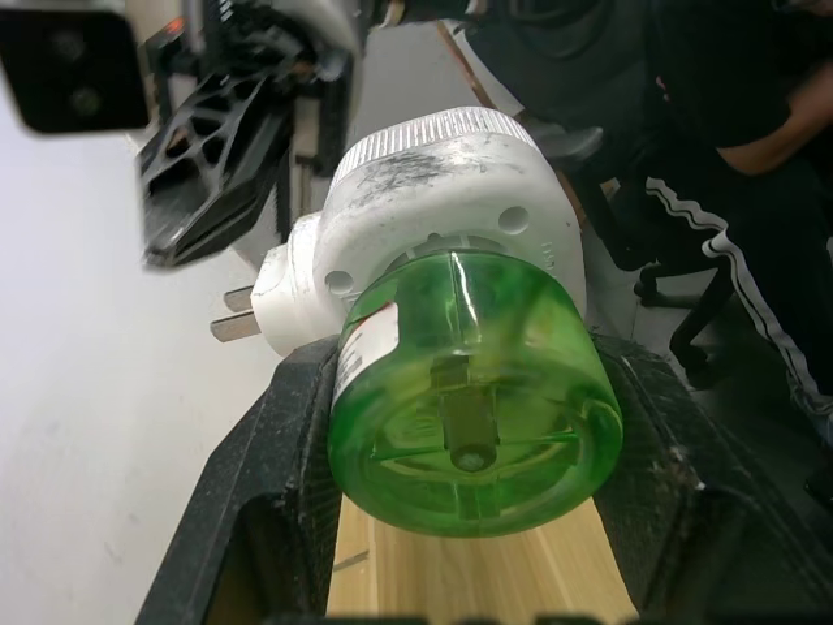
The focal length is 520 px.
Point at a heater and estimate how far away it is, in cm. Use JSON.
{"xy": [443, 195], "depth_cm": 8.4}
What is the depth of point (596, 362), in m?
0.069
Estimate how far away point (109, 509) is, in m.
0.321
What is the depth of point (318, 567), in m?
0.066
